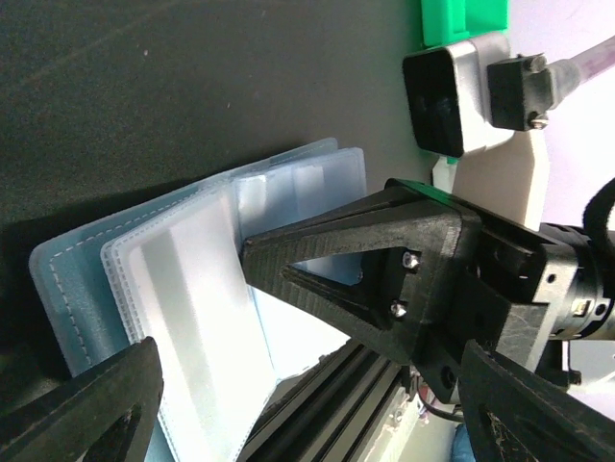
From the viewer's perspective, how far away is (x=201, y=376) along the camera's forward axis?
0.12 meters

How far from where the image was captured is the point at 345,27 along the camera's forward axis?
0.24m

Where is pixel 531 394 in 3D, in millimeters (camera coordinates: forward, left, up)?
(66, -39, -28)

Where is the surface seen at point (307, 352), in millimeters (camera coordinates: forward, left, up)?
(176, 0, -55)

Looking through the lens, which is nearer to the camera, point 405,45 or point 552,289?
point 552,289

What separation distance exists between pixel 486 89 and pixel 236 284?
0.11 meters

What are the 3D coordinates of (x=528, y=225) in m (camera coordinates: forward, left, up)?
(0.143, -0.084, 0.003)

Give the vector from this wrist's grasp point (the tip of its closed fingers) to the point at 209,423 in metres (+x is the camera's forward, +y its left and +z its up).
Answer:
(0.031, 0.034, -0.031)

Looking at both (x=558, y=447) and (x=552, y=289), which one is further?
(x=552, y=289)

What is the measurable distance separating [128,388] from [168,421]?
0.133 ft

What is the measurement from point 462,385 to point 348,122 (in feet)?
0.62

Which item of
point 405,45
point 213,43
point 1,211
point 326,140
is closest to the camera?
point 1,211

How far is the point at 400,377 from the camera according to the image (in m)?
0.38

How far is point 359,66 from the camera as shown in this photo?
26.0cm

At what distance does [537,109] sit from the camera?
0.13 m

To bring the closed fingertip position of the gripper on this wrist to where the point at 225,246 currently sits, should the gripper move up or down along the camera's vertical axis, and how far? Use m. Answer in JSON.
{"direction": "up", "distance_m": 0.028}

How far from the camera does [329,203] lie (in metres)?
0.18

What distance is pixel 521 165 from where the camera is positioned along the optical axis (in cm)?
14.1

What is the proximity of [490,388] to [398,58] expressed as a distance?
32.3 cm

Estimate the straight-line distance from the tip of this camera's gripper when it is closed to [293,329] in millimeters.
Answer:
73

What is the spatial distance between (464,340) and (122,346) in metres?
0.12

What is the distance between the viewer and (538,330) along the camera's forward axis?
0.408 feet

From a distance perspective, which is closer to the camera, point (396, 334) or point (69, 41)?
point (69, 41)

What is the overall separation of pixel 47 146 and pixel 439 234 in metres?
0.12

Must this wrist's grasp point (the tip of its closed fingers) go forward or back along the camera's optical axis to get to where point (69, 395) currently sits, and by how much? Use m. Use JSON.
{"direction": "back", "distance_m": 0.031}

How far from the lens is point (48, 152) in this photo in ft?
0.30

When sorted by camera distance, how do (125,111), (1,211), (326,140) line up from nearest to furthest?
1. (1,211)
2. (125,111)
3. (326,140)
